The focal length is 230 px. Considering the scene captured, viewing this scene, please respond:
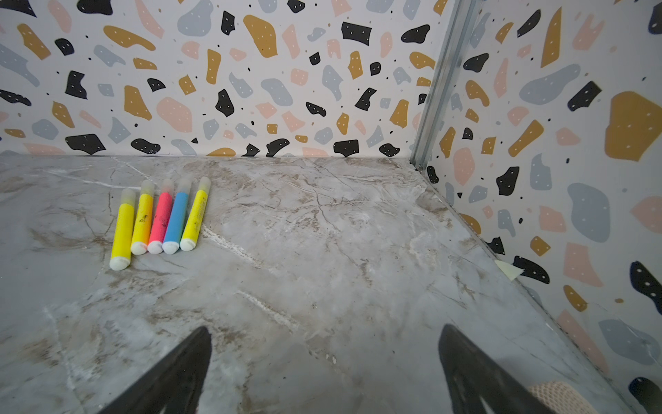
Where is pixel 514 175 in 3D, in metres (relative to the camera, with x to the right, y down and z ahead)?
(0.268, -0.039, 0.329)

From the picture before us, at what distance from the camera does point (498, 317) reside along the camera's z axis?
226 millimetres

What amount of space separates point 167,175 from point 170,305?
0.241 metres

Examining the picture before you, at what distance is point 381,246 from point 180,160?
370 millimetres

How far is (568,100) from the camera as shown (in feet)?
0.877

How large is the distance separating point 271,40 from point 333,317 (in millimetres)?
409

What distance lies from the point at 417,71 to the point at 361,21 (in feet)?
0.445

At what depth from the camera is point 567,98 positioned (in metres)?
0.269

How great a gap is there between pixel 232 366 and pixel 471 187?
42.2cm

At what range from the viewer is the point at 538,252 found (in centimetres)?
29.9

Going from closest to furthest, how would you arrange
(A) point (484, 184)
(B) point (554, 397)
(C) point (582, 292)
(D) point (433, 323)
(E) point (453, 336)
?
(E) point (453, 336) → (B) point (554, 397) → (D) point (433, 323) → (C) point (582, 292) → (A) point (484, 184)

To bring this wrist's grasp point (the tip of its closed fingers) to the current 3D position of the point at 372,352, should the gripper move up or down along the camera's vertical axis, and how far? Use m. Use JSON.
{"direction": "down", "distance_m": 0.064}

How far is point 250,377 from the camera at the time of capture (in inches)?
6.78

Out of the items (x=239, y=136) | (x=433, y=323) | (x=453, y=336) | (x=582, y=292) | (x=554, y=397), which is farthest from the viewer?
(x=239, y=136)

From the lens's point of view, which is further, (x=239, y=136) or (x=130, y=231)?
(x=239, y=136)

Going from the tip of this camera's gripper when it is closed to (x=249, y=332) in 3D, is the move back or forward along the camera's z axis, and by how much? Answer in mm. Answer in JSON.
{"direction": "forward", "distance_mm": 103}

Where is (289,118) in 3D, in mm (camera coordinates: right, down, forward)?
(-72, -160, 460)

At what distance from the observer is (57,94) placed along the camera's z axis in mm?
387

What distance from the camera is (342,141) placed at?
0.500m

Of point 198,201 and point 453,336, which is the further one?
point 198,201

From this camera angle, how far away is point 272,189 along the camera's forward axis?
366mm

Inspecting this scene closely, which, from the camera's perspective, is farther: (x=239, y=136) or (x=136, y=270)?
(x=239, y=136)

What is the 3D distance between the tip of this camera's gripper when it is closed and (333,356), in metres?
0.113

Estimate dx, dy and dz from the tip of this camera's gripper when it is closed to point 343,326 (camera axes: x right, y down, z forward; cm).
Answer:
(1.7, 5.1, 11.3)

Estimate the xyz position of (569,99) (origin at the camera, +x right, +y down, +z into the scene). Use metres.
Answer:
(0.280, -0.113, 0.266)

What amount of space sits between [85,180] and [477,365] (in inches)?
19.51

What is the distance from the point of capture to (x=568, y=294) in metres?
0.268
